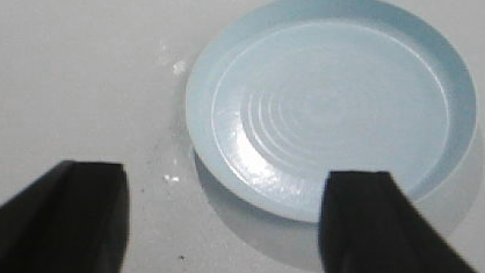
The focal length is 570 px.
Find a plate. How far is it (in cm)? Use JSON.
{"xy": [321, 83], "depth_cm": 40.3}
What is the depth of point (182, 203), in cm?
35.9
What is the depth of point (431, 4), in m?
0.435
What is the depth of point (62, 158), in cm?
39.3
